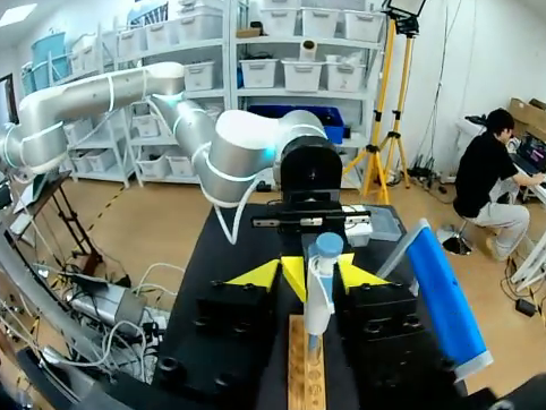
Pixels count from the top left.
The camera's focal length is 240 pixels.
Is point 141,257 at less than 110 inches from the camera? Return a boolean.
true
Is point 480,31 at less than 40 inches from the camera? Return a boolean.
false
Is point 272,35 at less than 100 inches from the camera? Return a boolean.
true
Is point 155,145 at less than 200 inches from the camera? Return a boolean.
true
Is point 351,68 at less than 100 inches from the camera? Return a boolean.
true
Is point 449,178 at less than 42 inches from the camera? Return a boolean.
false
